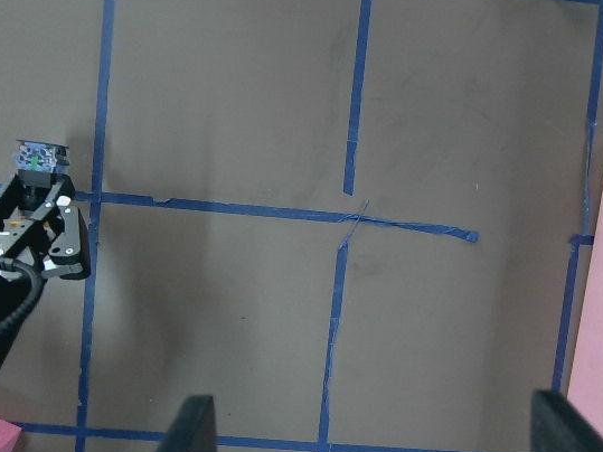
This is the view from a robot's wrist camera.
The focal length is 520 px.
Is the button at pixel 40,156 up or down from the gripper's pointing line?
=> up
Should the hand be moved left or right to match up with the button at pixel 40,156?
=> left
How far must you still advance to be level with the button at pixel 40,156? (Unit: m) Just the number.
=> 0.283
